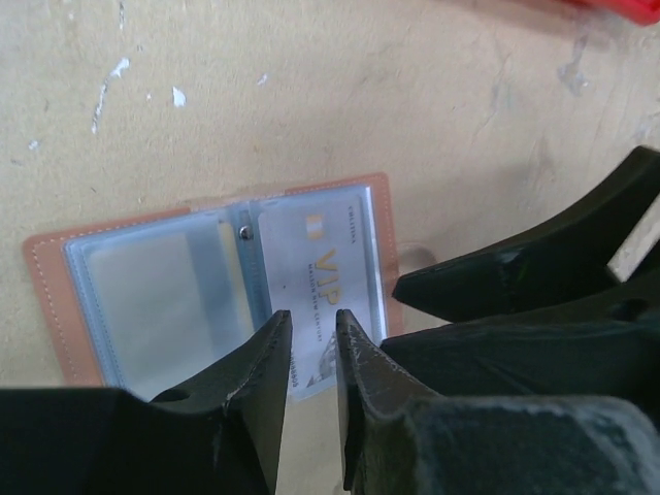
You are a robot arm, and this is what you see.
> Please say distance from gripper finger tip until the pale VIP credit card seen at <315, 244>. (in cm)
4 cm
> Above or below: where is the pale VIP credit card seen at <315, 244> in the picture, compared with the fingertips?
above
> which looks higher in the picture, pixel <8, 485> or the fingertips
the fingertips
